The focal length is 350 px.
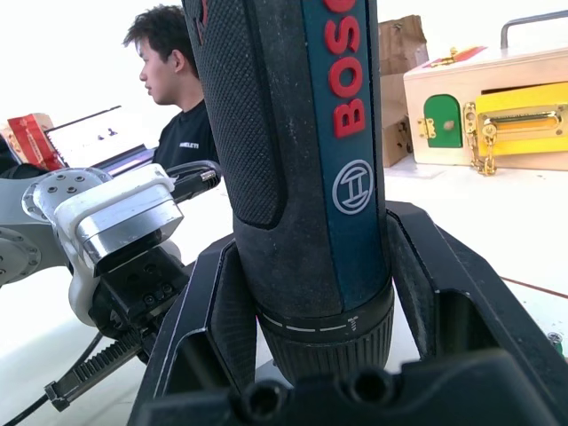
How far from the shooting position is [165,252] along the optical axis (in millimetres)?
171

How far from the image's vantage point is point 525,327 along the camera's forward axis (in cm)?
5.5

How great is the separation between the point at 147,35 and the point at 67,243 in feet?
3.038

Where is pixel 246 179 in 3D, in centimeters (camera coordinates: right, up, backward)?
(-0.8, 0.6, -6.9)

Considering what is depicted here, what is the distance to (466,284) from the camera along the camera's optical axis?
0.060 meters

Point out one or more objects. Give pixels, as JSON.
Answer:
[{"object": "person", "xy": [177, 81]}]

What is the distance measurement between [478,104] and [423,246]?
451 millimetres

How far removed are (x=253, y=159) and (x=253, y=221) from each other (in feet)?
0.044

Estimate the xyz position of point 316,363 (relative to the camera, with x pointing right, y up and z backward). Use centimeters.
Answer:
(0.8, -3.8, -8.5)

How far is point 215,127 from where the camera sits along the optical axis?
71 mm

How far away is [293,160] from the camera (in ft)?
0.211

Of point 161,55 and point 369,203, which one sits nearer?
point 369,203

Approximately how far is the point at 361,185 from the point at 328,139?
0.50 inches

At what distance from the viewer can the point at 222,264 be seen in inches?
3.08

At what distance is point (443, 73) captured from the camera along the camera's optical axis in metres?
0.472

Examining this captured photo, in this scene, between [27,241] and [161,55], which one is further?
[161,55]

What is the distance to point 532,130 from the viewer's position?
16.32 inches

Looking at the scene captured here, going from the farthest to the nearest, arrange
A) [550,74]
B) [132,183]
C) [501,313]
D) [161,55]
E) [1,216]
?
[161,55] → [550,74] → [1,216] → [132,183] → [501,313]
